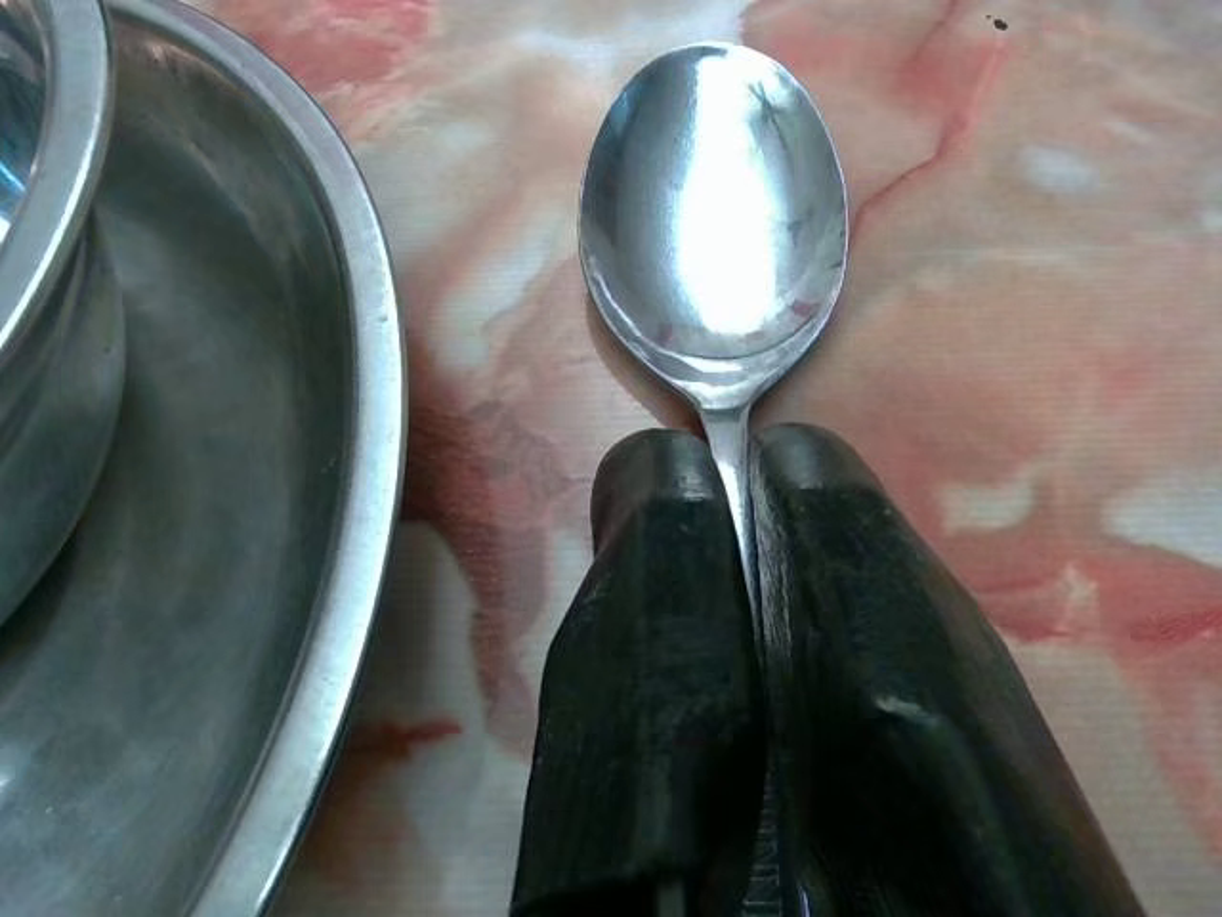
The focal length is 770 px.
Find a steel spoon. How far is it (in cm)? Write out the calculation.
Pixel: (716, 201)
Opposite edges: (591, 295), (806, 350)
Apparent size = sqrt((806 - 591)^2 + (350 - 295)^2) = 222 px
Physical size ≈ 3.3 cm
Depth = focal length * physical size / apparent size = 770 * 3.3 / 222 = 11.4 cm
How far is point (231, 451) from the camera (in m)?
0.11
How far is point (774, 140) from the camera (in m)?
0.12
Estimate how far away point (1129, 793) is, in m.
0.09
